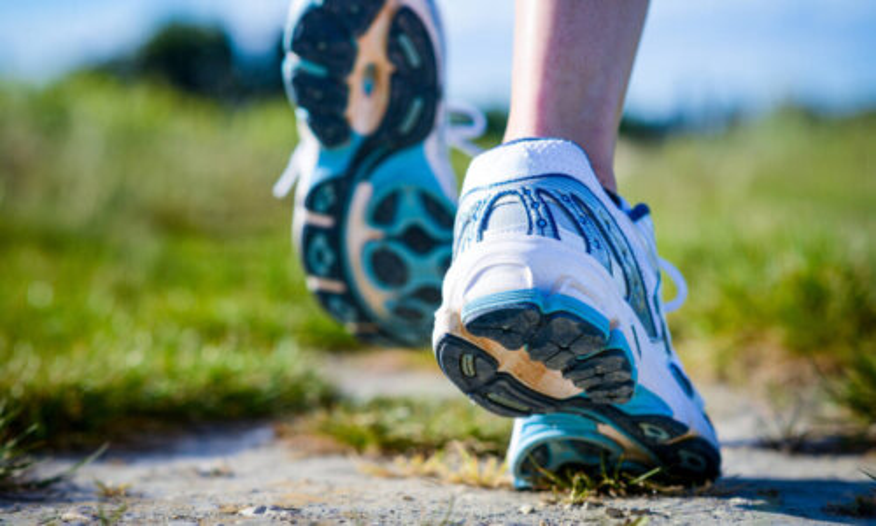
In this image, the depth of the rubber outsole at <587, 372> is roughly 48.4 cm.
The straight-line distance between the running shoe at <566, 321> and the rubber outsole at <587, 372> is 2.9 cm.
From the look of it, the running shoe at <566, 321> is 46.7 cm from the camera.
Depth comparison of pixel <391, 225> and pixel <594, 358>: the farther is pixel <391, 225>.
The distance from the camera to pixel <487, 428> is 69.1 cm.
Pixel <374, 113> appears at a camera distance of 69.5 cm.
